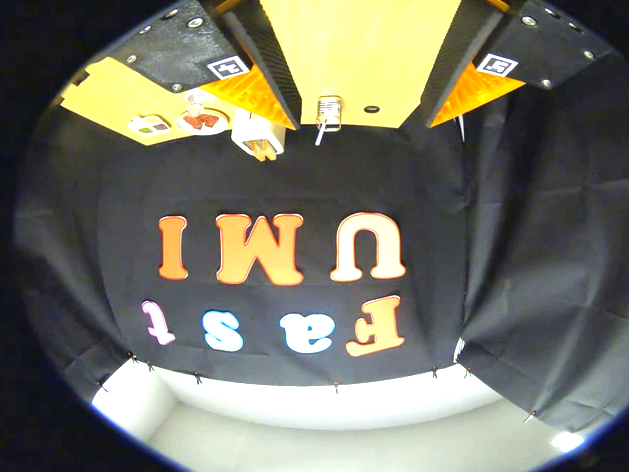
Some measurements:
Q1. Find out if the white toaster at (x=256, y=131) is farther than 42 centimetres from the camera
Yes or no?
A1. yes

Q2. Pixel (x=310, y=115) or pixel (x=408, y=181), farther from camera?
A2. pixel (x=408, y=181)

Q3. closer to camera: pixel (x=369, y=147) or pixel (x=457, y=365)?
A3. pixel (x=369, y=147)

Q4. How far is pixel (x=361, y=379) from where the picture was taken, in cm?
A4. 105.4 centimetres

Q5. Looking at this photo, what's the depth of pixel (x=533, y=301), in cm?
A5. 54.4 centimetres

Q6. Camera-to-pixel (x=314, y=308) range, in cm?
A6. 97.5 centimetres

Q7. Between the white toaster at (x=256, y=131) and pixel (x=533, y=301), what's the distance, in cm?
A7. 108.4 centimetres

